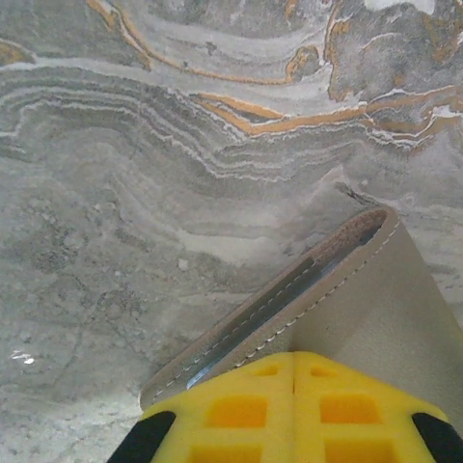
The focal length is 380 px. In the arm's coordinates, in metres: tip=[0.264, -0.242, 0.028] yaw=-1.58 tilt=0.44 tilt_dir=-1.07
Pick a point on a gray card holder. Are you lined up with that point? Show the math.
Gray card holder: at (379, 310)
Spot straight below the gripper: (270, 342)
Error right in the picture ≈ 0.023 m
Error up in the picture ≈ 0.014 m
Picture right, in the arm's axes = (cos(yaw), sin(yaw)) = (cos(-1.58), sin(-1.58)) = (-0.009, -1.000)
Picture up, in the arm's axes = (-sin(yaw), cos(yaw)) = (1.000, -0.009)
Move = error right × picture right + error up × picture up = 0.023 × (-0.009, -1.000) + 0.014 × (1.000, -0.009) = (0.014, -0.023) m
Target = tip + move = (0.264, -0.242) + (0.014, -0.023) = (0.278, -0.265) m
Distance to move = √(0.014² + (-0.023)²) = 0.027 m
Lined up (within 0.02 m)? 0.027 ≥ 0.02, so no
